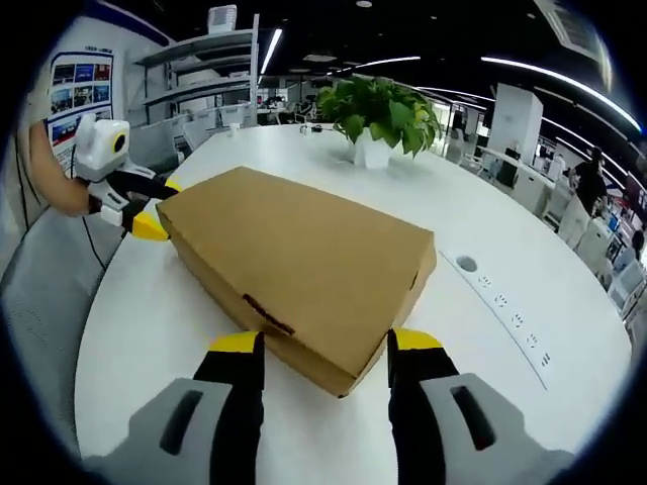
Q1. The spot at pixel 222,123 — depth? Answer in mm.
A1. Approx. 1871 millimeters

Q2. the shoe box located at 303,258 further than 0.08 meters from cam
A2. Yes

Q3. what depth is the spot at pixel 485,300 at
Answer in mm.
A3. Approx. 223 millimeters

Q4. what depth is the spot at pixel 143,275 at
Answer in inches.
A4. Approx. 9.0 inches

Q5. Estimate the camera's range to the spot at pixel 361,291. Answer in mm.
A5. Approx. 122 millimeters

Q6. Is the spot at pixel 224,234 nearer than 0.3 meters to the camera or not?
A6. Yes

